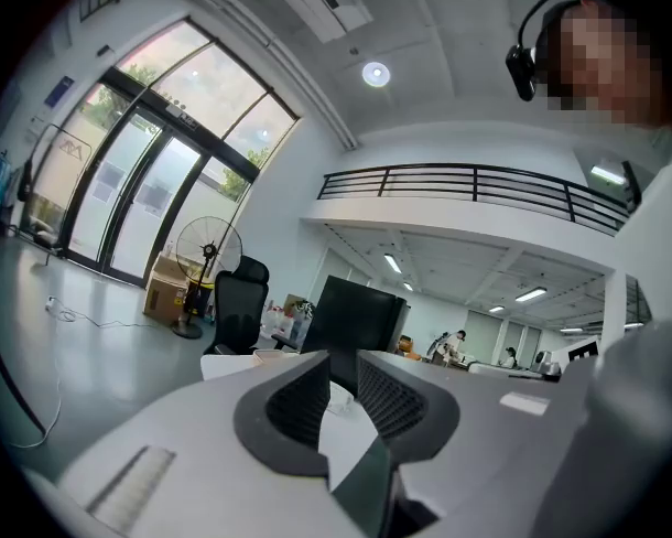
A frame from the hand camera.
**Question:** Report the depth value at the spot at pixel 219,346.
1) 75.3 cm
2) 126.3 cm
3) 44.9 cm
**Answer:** 1

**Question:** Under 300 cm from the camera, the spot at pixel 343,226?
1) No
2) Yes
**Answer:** 1

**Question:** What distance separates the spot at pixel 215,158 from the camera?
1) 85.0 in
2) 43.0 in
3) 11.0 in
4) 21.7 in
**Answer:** 1

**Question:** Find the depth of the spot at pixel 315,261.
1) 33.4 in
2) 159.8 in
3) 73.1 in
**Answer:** 2

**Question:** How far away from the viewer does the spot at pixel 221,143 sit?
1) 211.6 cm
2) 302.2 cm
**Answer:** 1

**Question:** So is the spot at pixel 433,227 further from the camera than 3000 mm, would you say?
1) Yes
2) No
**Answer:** 2

